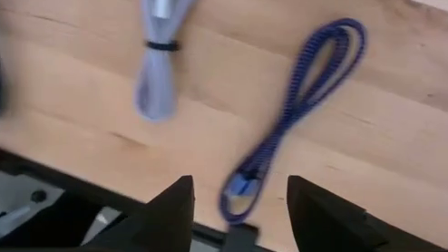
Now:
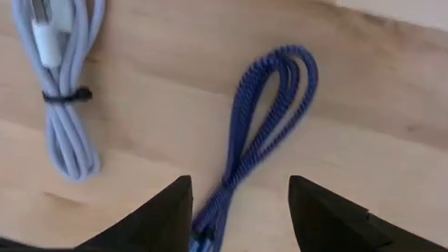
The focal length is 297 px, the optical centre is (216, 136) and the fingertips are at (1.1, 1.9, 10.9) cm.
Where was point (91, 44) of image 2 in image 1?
[190, 6]
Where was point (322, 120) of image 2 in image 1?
[361, 82]
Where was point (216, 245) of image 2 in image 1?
[259, 185]
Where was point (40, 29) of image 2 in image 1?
out of view
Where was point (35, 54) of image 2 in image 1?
[149, 8]
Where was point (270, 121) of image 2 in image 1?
[319, 81]
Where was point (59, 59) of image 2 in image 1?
[169, 13]
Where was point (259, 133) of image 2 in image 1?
[309, 90]
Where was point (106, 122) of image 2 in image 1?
[184, 74]
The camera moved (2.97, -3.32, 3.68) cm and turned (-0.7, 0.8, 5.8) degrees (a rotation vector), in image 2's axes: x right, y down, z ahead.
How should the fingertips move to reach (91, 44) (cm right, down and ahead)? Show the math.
Match in image 1: (190, 6)
Lens distortion: small
Without the rotation = (190, 6) rotated by (0.7, -0.8, -5.8) degrees = (172, 5)
Parallax in x = 172 - 91 = 81 px
Pixels from centre = 172 - 216 = -44 px
Depth = (focal length * move right - pixels from centre * move ahead) / parallax = (297 * 2.97 - (-44) * 3.68) / 81 = (882.09 - (-161.92)) / 81 = 1044.01 / 81 = 12.9 cm
Right of the camera = (x - centre x) * depth / focal length = (91 - 216) * 12.9 / 297 = -5.4 cm
Down from the camera = (y - centre y) * depth / focal length = (44 - 136) * 12.9 / 297 = -4.0 cm
From the fingertips = (right, down, depth) - fingertips = (-5.4, -4.0, 12.9) - (1.1, 1.9, 10.9) = (-6.5, -5.9, 2.0) cm
Between the fingers? no
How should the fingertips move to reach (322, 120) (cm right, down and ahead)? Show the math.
Match in image 1: (361, 82)
Lens distortion: small
Without the rotation = (361, 82) rotated by (0.7, -0.8, -5.8) degrees = (350, 64)
Parallax in y = 64 - 120 = -56 px
Pixels from centre = 64 - 136 = -72 px
Depth = (focal length * move down - pixels from centre * move ahead) / parallax = (297 * (-3.32) - (-72) * 3.68) / (-56) = (-986.04 - (-264.96)) / (-56) = -721.08 / (-56) = 12.9 cm
Right of the camera = (x - centre x) * depth / focal length = (322 - 216) * 12.9 / 297 = 4.6 cm
Down from the camera = (y - centre y) * depth / focal length = (120 - 136) * 12.9 / 297 = -0.7 cm
From the fingertips = (right, down, depth) - fingertips = (4.6, -0.7, 12.9) - (1.1, 1.9, 10.9) = (3.5, -2.6, 2.0) cm
Between the fingers? no
